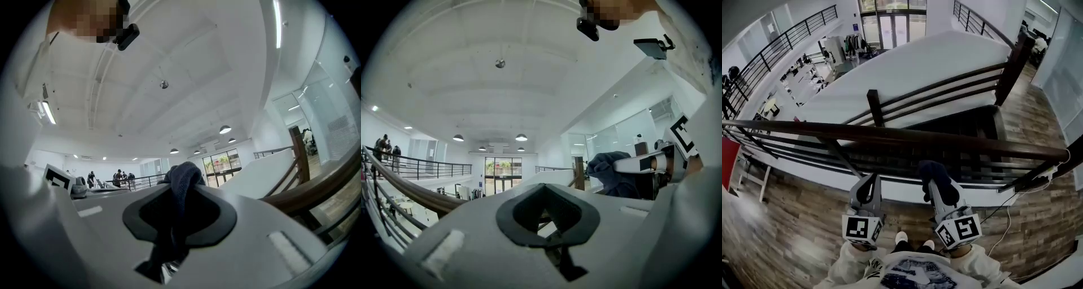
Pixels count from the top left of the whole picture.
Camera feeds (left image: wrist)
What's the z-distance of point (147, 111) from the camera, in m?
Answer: About 3.31 meters.
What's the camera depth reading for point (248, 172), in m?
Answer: About 1.23 meters.
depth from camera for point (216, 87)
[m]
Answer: About 2.74 meters.
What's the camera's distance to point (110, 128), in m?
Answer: About 3.55 meters.
